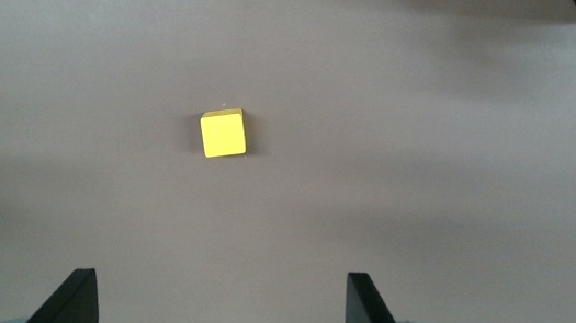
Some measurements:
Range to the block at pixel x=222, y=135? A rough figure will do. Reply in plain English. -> Its depth is about 51 cm.
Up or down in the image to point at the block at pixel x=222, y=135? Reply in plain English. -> Should be up.
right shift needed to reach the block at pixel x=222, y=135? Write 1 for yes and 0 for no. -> 0
